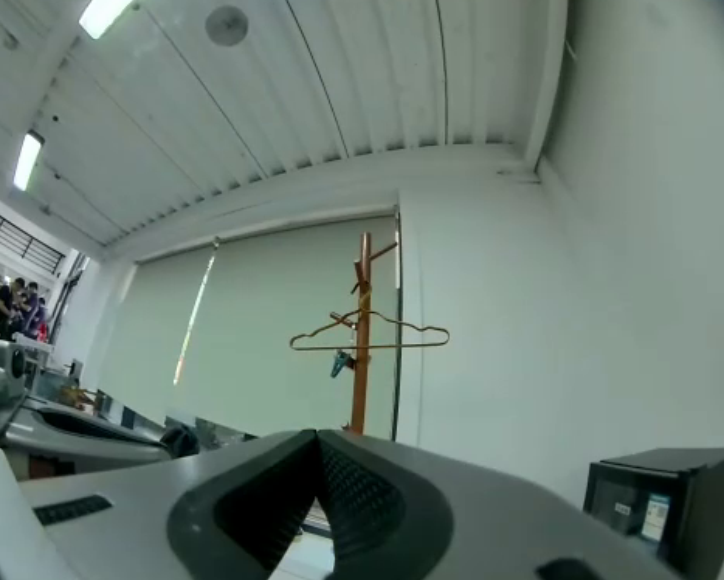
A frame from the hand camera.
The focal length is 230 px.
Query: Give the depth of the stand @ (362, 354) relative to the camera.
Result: 0.58 m
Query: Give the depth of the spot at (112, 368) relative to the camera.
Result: 1.64 m
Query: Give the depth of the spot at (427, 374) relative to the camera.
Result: 1.04 m
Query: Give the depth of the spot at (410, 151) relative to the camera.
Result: 1.62 m
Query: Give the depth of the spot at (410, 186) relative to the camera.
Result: 1.58 m
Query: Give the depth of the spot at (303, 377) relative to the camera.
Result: 1.32 m
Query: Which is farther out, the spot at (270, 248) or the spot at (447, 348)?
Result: the spot at (270, 248)
